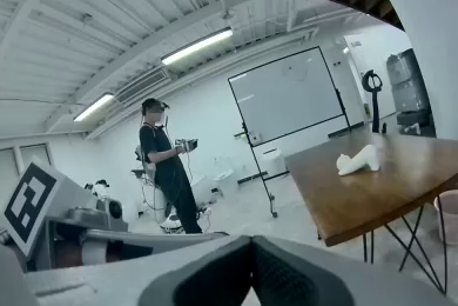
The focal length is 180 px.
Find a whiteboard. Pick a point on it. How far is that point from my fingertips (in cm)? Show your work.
Where the fingertips would meet: pixel (241, 231), depth ≈ 10.7 cm
Whiteboard: pixel (283, 95), depth ≈ 201.4 cm
Ahead = object depth - fingertip depth = 201.4 - 10.7 = 190.7 cm
Right of the fingertips ≈ 36.9 cm
Down from the fingertips ≈ -66.2 cm
Total distance = √(ahead² + right² + down²) = √(190.7² + 36.9² + (-66.2)²) = 205.2 cm
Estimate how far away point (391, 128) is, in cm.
249.7
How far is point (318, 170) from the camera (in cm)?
76.5
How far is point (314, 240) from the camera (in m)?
1.35
